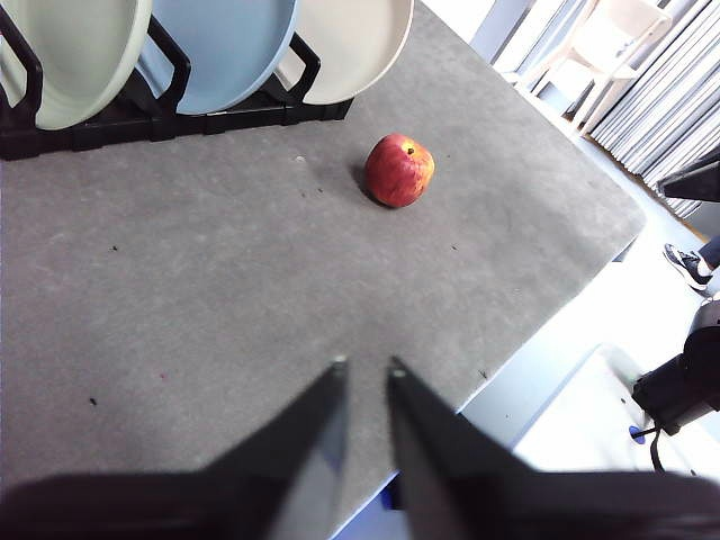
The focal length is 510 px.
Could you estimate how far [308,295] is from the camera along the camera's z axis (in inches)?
17.35

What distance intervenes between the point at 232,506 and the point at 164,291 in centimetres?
36.3

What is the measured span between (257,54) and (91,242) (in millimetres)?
212

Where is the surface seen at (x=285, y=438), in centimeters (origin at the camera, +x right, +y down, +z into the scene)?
(-1.4, 2.9, 8.9)

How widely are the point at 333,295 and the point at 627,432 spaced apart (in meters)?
0.324

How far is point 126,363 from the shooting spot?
0.342 meters

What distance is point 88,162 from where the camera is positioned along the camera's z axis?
1.432 feet

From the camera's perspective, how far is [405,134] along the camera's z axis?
0.695 meters

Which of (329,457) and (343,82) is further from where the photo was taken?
(343,82)

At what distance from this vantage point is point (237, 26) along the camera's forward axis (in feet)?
1.510

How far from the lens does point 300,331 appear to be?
0.413 m

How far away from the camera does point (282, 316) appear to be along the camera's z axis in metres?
0.414

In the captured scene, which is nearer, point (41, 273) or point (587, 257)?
point (41, 273)

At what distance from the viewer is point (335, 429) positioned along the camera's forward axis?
10.9 cm

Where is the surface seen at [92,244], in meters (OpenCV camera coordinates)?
(-0.208, -0.020, 0.388)

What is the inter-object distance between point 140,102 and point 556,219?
1.826ft
